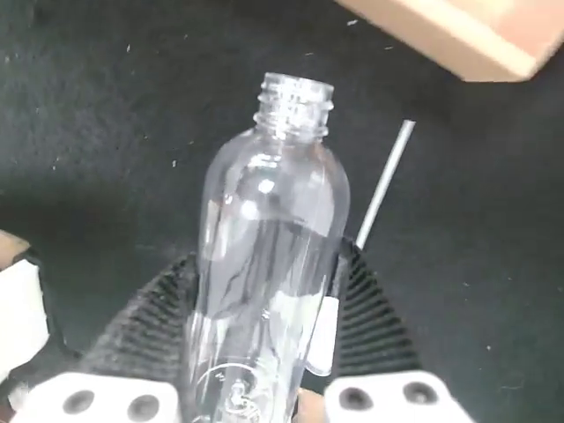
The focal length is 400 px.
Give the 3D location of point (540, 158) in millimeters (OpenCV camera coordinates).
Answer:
(128, -24, 195)

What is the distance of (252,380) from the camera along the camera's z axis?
0.123m

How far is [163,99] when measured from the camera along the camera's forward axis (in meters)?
0.200

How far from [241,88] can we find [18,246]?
159mm

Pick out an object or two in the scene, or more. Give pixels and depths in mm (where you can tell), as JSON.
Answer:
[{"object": "thin white dip tube", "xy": [383, 181], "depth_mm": 203}, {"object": "clear bottle", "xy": [264, 238]}]

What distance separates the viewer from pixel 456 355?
9.03 inches

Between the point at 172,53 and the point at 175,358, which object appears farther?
the point at 172,53

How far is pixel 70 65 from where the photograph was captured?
0.199 meters

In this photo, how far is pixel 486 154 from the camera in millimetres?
196

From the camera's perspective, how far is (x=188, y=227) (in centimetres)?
21.8

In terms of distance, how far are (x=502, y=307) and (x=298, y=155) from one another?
175 mm

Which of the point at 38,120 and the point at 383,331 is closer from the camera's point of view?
the point at 383,331

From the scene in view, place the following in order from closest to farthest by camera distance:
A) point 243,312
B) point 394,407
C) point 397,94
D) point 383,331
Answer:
point 394,407 < point 383,331 < point 243,312 < point 397,94

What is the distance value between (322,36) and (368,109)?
0.040 meters

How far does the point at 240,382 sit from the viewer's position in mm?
122

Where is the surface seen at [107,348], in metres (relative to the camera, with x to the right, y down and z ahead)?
(-0.037, 0.031, 0.088)

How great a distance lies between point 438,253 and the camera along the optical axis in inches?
8.36

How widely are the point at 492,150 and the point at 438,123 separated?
1.17 inches
